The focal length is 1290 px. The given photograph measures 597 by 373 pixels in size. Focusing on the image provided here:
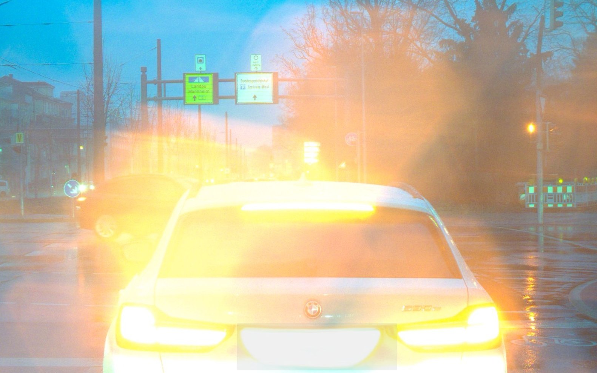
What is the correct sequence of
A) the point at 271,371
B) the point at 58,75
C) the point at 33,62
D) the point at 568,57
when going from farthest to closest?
1. the point at 58,75
2. the point at 33,62
3. the point at 568,57
4. the point at 271,371

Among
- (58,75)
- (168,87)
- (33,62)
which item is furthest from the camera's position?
(168,87)

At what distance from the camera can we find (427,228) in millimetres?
5158

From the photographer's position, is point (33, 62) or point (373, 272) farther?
point (33, 62)

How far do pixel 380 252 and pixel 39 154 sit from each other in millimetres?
45287

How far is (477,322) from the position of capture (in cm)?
524

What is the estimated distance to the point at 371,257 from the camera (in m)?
5.22

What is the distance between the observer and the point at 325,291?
5219 mm

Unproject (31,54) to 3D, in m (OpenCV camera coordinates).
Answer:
(-10.13, -4.97, 49.02)

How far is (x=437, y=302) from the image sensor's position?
5.21 metres

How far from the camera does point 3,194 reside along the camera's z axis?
44904 millimetres

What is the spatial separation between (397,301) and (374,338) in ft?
0.57

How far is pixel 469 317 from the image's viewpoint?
5.23 meters

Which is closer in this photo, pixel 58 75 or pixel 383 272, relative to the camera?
pixel 383 272

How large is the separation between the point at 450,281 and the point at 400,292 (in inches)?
8.2

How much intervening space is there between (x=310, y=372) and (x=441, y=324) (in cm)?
56

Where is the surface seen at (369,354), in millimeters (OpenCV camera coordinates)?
(286, 668, 5186)

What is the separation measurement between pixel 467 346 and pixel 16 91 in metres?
45.5

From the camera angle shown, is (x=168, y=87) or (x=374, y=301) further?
(x=168, y=87)

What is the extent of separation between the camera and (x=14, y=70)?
161 ft

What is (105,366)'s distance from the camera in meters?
5.12

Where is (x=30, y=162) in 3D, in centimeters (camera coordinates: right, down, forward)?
(-1024, -93, 4928)

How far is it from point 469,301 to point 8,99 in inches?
1790
